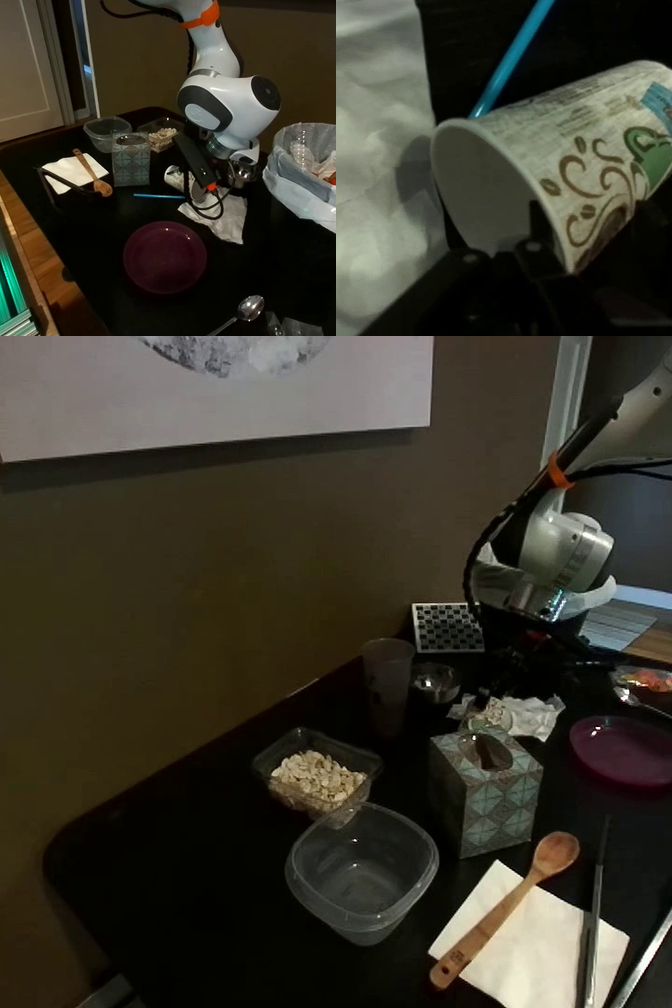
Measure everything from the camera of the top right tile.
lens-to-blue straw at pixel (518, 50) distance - 200 millimeters.
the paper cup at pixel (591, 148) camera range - 157 millimeters.
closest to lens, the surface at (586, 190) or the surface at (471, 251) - The surface at (471, 251).
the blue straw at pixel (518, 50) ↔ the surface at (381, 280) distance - 123 millimeters.
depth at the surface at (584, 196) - 148 millimeters.
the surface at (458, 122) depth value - 152 millimeters.
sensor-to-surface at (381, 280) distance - 188 millimeters.
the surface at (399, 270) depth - 193 millimeters.
